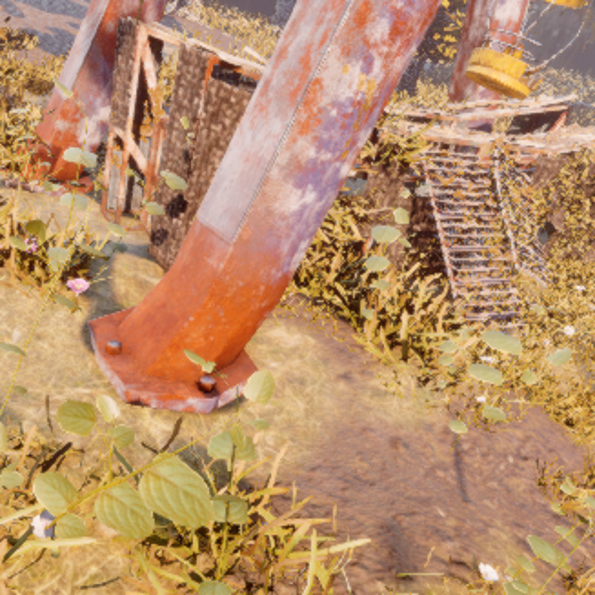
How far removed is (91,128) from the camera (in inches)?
545

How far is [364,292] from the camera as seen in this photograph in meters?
11.3

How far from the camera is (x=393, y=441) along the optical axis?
28.0ft

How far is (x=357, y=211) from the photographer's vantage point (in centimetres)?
1150

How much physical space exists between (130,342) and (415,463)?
4385mm

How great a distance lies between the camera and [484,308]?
1358 centimetres

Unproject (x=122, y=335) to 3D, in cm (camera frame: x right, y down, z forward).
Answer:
(-266, 59, 850)

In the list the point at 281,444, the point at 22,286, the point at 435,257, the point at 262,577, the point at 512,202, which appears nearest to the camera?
the point at 262,577

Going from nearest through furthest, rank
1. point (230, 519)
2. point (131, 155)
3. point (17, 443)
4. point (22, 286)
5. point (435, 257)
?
point (230, 519) → point (17, 443) → point (22, 286) → point (131, 155) → point (435, 257)

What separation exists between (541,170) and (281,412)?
32.9 ft

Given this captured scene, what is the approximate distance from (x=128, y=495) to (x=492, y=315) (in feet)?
32.7

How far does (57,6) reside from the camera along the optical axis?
32060mm

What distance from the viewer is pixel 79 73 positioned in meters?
13.2

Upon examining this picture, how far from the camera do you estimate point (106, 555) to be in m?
5.15

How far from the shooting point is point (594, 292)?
15.8 metres

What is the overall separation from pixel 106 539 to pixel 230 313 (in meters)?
3.60

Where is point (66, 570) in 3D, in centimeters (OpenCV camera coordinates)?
(-215, 255, 494)

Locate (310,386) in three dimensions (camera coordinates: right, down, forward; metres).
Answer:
(0.16, 1.44, 9.26)

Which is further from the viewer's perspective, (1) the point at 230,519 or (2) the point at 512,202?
(2) the point at 512,202

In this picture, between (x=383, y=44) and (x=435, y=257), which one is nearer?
(x=383, y=44)

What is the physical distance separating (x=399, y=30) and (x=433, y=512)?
585 centimetres

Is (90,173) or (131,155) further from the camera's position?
(90,173)

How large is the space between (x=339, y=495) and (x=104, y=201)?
926cm
